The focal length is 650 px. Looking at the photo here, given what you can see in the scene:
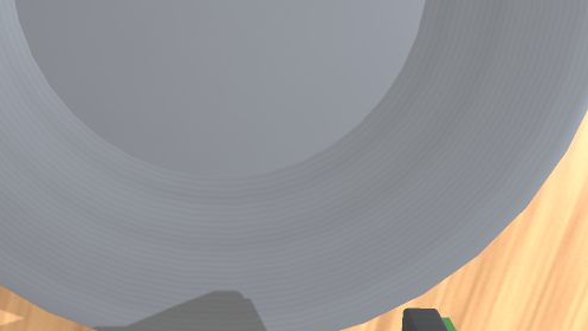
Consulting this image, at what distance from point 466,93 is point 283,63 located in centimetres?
4.4

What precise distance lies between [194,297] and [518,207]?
0.259 feet

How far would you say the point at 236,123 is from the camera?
163mm

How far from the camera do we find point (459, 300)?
178 mm

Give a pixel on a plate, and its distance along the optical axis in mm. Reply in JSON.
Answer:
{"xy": [236, 119], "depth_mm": 162}

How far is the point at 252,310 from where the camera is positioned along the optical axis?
15.7cm

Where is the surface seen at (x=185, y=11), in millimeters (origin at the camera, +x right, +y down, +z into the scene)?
(-26, -37, 157)

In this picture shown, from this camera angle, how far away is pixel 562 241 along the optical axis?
176mm

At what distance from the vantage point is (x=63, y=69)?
158 mm

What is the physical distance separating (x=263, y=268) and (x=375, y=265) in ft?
0.09

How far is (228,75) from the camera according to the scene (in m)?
0.16

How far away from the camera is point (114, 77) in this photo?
15.9 cm

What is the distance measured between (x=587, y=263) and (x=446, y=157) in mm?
54

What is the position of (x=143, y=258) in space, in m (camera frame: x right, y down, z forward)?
(-0.037, 0.023, 0.158)

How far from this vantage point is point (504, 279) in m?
0.18
